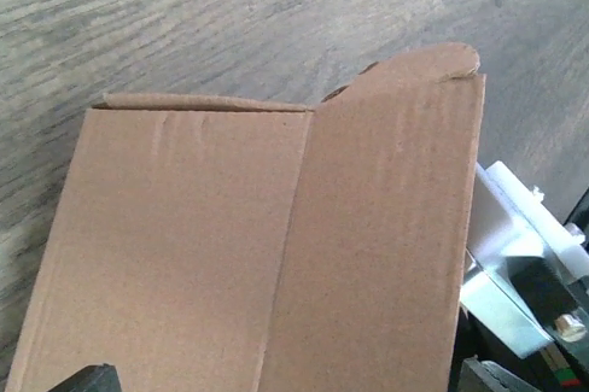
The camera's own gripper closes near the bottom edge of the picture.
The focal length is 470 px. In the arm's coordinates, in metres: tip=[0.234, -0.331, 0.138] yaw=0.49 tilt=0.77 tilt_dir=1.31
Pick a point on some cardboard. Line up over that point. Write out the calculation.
Cardboard: pixel (256, 256)
Where the gripper would land: (223, 365)
Error right in the picture ~ 0.006 m
Error up in the picture ~ 0.028 m
Picture right, in the arm's axes = (cos(yaw), sin(yaw)) = (cos(0.49), sin(0.49)) = (0.882, 0.471)
Picture up, in the arm's axes = (-sin(yaw), cos(yaw)) = (-0.471, 0.882)
Move = error right * picture right + error up * picture up = 0.006 * (0.882, 0.471) + 0.028 * (-0.471, 0.882) = (-0.008, 0.028) m
Target = tip + move = (0.234, -0.331) + (-0.008, 0.028) = (0.226, -0.303) m
Distance to move = sqrt((-0.008)**2 + 0.028**2) = 0.029 m
Already lined up (within 0.02 m)? 0.029 >= 0.02, so no
